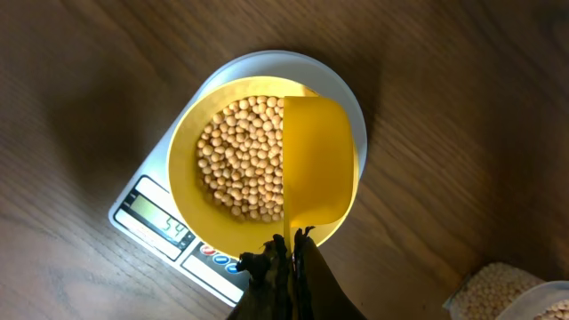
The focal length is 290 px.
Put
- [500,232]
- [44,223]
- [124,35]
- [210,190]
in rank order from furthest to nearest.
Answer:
1. [500,232]
2. [44,223]
3. [124,35]
4. [210,190]

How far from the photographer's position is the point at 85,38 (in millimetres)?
236

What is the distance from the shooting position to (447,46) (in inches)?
9.90

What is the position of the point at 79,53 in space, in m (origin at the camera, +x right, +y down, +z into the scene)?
(-0.169, -0.087, 0.238)

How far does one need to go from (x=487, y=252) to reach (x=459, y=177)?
0.09m

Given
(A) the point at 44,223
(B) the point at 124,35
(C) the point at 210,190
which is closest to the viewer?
(C) the point at 210,190

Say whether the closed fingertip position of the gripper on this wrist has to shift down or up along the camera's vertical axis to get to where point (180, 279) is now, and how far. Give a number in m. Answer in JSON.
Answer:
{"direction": "down", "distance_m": 0.084}

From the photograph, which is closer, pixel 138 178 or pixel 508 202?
pixel 138 178

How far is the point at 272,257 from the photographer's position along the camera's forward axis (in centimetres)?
8.5

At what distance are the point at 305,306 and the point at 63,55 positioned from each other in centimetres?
28.3

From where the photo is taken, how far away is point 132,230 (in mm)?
254

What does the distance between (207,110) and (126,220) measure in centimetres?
13.8

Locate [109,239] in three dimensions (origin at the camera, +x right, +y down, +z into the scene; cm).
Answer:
(-16.3, 7.7, 27.1)

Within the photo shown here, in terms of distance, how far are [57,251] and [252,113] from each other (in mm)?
236

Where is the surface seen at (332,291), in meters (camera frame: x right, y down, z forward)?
(0.011, 0.029, 0.063)

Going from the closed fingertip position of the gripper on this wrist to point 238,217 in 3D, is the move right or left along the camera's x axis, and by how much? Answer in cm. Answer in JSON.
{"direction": "left", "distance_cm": 3.2}

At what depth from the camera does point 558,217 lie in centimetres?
28.9

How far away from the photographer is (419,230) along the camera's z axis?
11.18 inches

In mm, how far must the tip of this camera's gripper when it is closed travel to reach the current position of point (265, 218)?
128

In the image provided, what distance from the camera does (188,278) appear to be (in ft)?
0.93

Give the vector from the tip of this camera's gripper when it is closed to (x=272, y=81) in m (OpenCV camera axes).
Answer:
(-0.005, -0.081, 0.080)

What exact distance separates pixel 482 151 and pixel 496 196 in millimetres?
50

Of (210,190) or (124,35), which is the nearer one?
(210,190)

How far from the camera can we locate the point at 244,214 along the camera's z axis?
0.22m

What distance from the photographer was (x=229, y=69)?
213 mm

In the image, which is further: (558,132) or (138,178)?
(558,132)

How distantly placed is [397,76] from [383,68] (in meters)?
0.01
